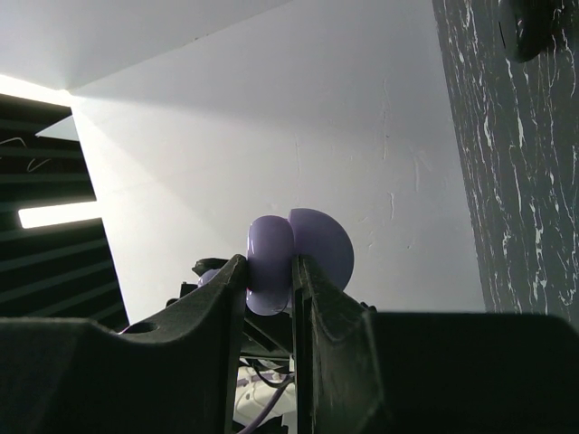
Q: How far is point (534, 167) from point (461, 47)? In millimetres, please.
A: approx. 272 mm
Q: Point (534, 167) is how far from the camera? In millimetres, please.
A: approx. 299 mm
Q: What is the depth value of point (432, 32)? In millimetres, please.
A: approx. 681 mm
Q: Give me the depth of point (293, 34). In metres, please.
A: approx. 0.76 m
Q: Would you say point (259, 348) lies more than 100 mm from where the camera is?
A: yes
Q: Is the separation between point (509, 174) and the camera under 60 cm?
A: yes
